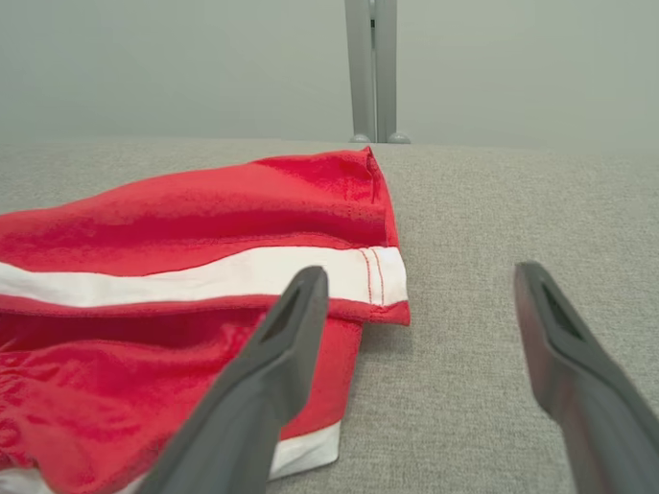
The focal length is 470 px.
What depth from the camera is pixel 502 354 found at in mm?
221

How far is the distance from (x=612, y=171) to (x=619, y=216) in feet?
0.252

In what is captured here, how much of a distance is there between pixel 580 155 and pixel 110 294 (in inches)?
14.64

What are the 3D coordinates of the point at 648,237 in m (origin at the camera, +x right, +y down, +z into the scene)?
(0.215, -0.006, 0.290)

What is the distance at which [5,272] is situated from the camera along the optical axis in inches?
8.87

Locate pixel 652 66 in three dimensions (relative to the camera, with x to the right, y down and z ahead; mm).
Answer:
(459, -259, 604)

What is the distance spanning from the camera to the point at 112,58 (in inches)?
28.82

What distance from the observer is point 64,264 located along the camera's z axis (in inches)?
9.92

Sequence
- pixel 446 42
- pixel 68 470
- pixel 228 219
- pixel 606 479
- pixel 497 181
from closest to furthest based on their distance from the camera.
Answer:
pixel 606 479 < pixel 68 470 < pixel 228 219 < pixel 497 181 < pixel 446 42

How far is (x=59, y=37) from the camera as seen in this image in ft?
2.380

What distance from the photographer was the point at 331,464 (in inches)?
7.45

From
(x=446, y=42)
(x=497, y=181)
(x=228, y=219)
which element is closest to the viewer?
(x=228, y=219)

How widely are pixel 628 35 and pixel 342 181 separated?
56.3cm

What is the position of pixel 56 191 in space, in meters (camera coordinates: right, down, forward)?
(-0.207, -0.043, 0.392)

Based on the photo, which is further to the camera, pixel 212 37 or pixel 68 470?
pixel 212 37

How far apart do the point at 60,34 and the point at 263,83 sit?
29.2 centimetres

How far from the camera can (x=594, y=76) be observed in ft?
2.059

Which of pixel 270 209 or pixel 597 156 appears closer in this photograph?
pixel 270 209

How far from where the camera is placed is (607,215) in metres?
0.313

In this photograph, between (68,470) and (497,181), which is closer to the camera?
(68,470)

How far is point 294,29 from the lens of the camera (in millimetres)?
676

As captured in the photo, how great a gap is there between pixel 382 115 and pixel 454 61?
5.22 inches

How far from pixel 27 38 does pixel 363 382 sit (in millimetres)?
773
